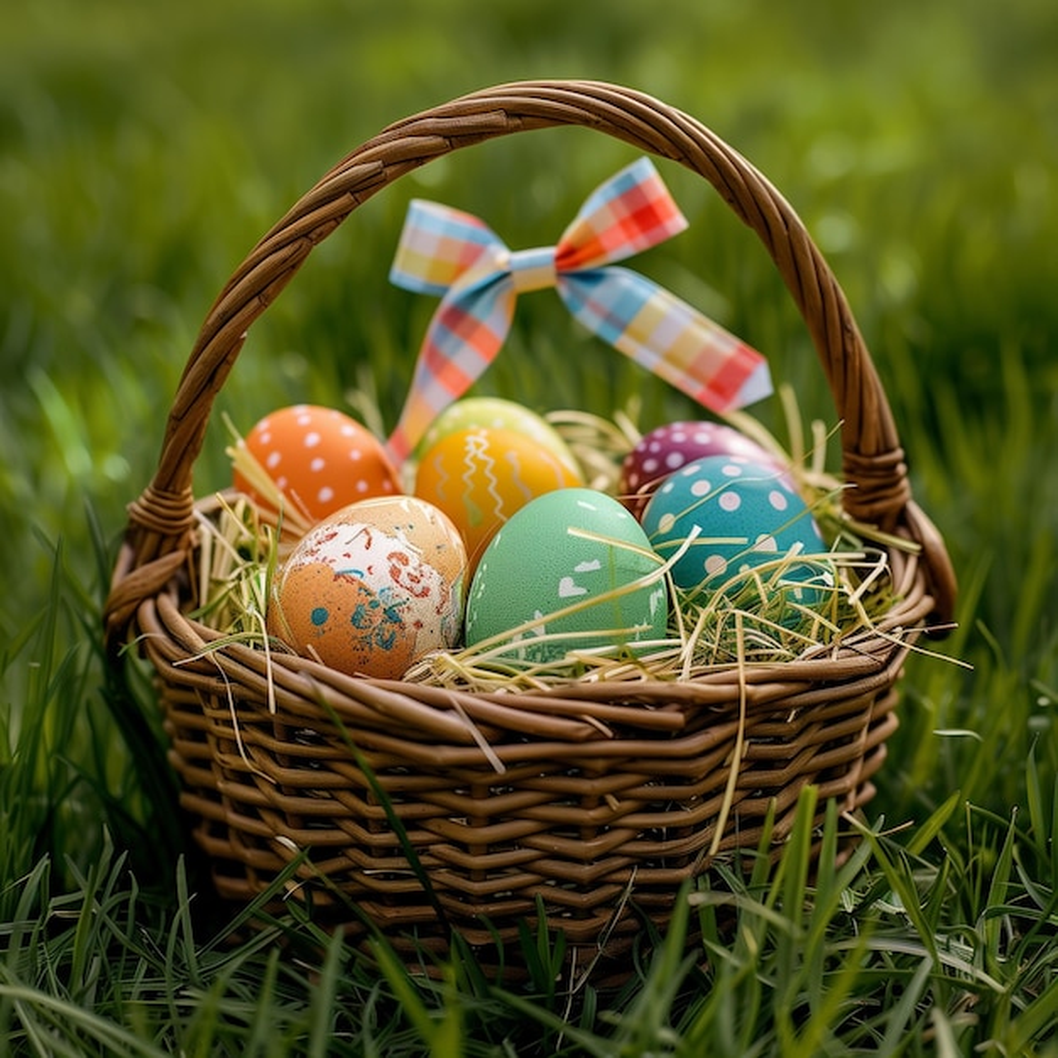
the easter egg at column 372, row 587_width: 5.0 cm
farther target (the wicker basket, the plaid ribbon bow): The plaid ribbon bow
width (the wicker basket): 18.9 cm
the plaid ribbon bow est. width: 10.5 cm
